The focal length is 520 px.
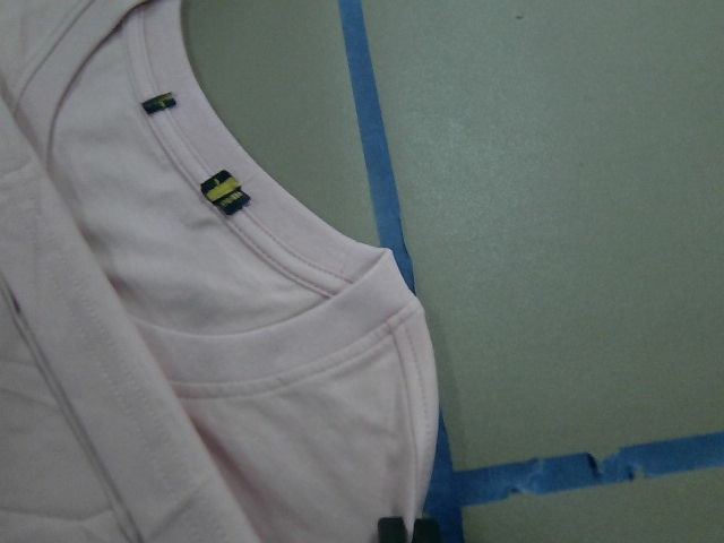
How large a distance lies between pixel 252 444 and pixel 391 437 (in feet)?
0.139

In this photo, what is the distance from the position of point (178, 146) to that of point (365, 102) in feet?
0.246

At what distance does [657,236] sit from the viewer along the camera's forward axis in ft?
0.624

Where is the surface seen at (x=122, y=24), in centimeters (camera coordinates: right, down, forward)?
(-10.2, -10.5, 22.2)

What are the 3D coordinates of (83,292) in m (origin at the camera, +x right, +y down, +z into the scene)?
(-0.091, 0.007, 0.171)

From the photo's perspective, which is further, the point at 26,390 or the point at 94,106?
the point at 94,106

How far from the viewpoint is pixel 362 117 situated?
0.207m

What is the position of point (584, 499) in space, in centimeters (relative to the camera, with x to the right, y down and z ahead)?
(6.6, 6.9, 15.7)

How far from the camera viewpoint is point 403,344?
0.559ft

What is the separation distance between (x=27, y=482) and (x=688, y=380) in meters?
0.210

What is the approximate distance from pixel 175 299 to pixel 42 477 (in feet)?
0.215

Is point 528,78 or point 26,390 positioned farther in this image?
point 528,78

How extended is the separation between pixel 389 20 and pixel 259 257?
122mm

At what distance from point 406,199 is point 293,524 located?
114 millimetres

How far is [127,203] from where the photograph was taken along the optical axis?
0.621 ft

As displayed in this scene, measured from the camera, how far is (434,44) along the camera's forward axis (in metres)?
0.222

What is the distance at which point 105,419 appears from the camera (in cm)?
15.9

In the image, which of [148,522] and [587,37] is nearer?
[148,522]

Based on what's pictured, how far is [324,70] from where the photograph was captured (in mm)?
215

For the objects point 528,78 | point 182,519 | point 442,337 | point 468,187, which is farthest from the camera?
point 528,78

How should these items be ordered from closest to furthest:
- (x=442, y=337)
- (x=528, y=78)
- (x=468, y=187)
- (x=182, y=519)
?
(x=182, y=519), (x=442, y=337), (x=468, y=187), (x=528, y=78)

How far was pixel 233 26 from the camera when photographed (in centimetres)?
22.3

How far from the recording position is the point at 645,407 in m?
0.167
